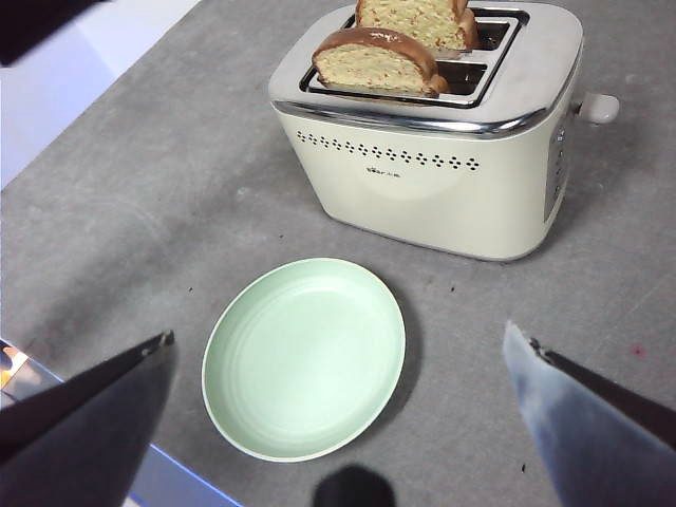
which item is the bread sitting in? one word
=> Toaster
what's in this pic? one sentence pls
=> A cream toaster with two slices of bread in it sits on a grey surface near an empty pale green plate, with blurry gripper fingers at the edges.
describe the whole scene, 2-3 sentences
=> A wrist or gripper camera looks down at a grey surface holding a cream toaster with a shiny metal top and bread in both slots. A pale green round plate lies empty in front of it. Blurry gripper fingers come in from the left and right, and there's a bluish-white area beyond the surface's edge on the left.
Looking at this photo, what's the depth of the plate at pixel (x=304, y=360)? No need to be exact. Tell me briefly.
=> The plate at pixel (x=304, y=360) sits 0.46 m from the camera.
